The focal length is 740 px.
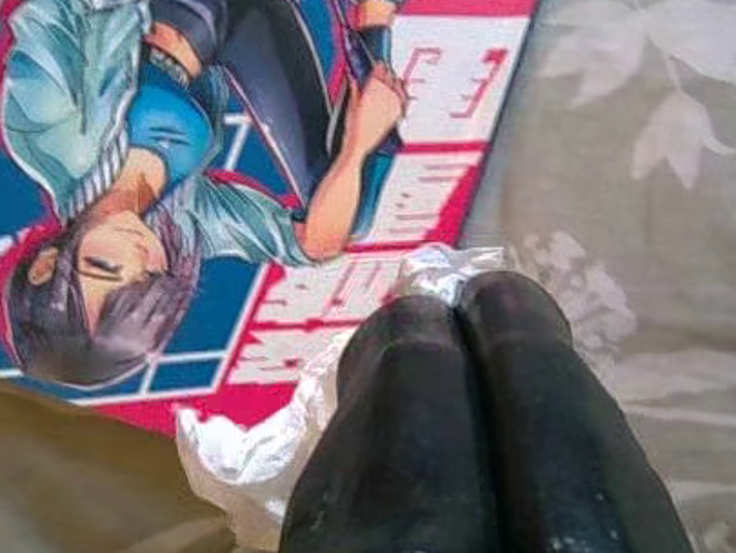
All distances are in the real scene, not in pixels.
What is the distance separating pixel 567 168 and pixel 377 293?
0.071 meters

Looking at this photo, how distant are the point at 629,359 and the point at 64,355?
16.0 cm

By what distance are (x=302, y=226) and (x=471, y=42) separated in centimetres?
7.5

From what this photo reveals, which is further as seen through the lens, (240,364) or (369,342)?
(240,364)

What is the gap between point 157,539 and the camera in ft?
0.718

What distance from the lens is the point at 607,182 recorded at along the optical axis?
0.718ft

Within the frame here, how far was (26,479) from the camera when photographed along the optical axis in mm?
218

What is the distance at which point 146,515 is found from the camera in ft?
0.712

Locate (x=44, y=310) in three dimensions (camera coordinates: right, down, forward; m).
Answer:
(-0.087, 0.009, 0.206)

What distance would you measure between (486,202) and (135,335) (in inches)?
4.22

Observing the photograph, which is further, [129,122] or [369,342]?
[129,122]

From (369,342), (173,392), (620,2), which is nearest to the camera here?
(369,342)

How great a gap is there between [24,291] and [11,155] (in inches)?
1.49

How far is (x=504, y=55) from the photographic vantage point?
8.61 inches

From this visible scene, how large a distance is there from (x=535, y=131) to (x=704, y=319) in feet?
0.252

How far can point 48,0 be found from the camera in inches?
8.52

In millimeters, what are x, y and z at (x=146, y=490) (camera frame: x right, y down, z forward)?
(-64, 62, 215)

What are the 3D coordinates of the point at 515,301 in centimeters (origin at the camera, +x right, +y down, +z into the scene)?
(2.0, 0.3, 9.6)

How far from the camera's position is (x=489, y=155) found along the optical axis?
0.726ft

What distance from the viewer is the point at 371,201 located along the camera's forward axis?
212mm

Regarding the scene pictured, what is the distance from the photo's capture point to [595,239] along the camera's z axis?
21.6 centimetres

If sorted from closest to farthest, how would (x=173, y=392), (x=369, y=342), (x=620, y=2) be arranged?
1. (x=369, y=342)
2. (x=173, y=392)
3. (x=620, y=2)

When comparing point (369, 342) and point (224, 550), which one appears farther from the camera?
point (224, 550)
